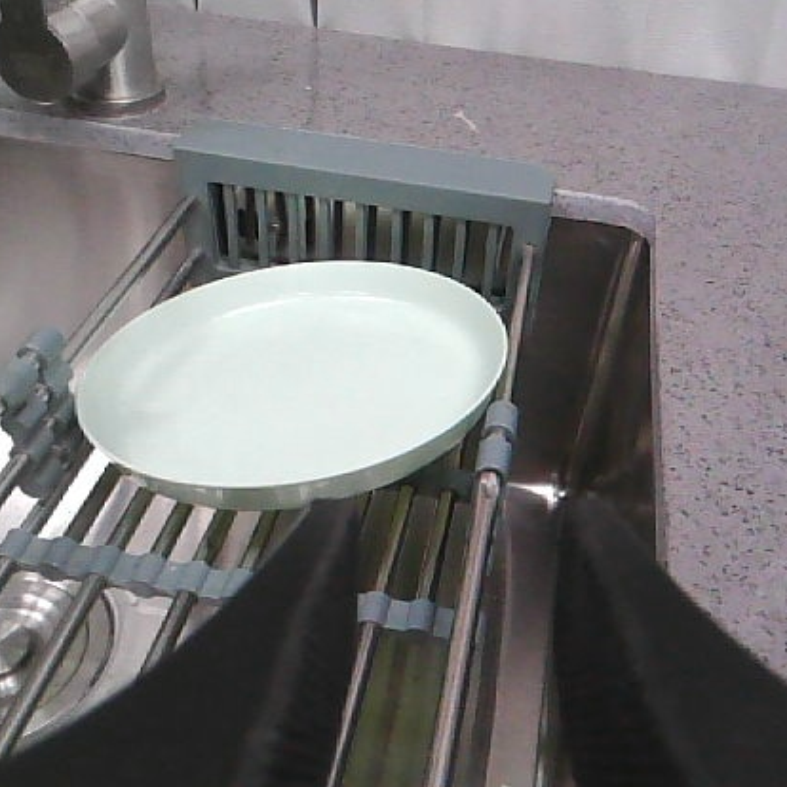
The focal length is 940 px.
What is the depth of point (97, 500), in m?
0.387
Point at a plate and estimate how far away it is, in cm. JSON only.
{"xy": [282, 386], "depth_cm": 42.5}
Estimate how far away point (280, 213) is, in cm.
49.8
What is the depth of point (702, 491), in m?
0.316
